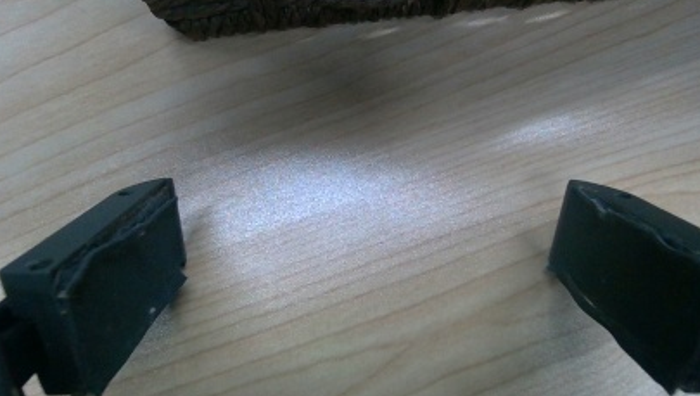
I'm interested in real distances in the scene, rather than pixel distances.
the spot at pixel (303, 161) / the spot at pixel (279, 101) distance: 2.0 centimeters.
the spot at pixel (178, 182) distance to camera: 10.1 centimeters.
estimated depth of the spot at pixel (303, 161): 10.4 centimeters.
depth at the spot at pixel (170, 147): 10.4 centimeters.
estimated 3D distance, the spot at pixel (170, 147) to the spot at pixel (640, 306): 11.3 centimeters.
the spot at pixel (279, 101) depth estimate: 10.9 centimeters.
distance from camera to the spot at pixel (668, 353): 6.2 centimeters.
